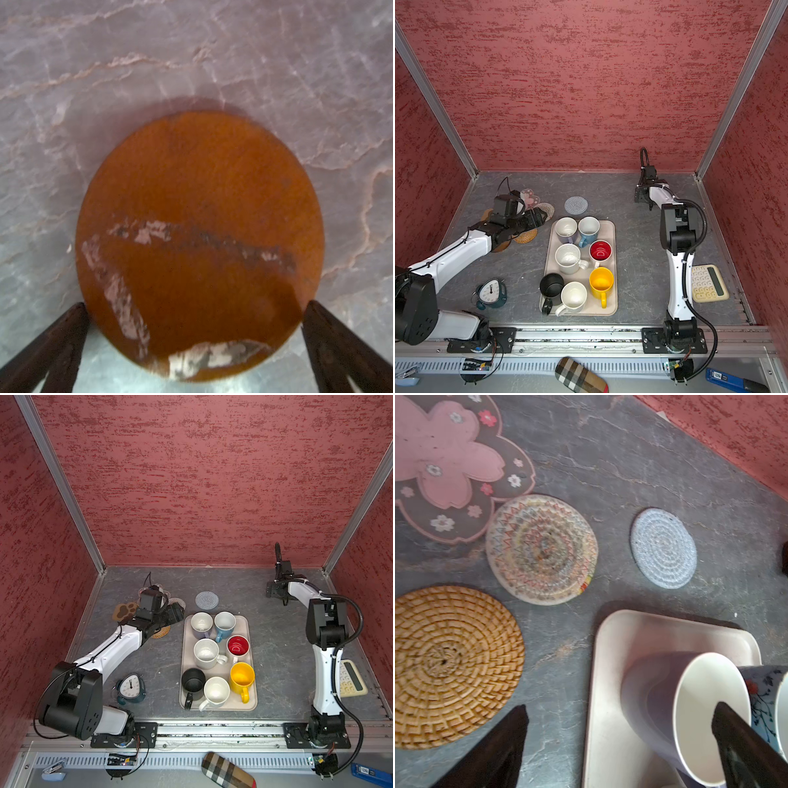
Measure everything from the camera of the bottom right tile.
Straight-line range from the fingertips to the rattan at pixel (432,666): 153 mm.
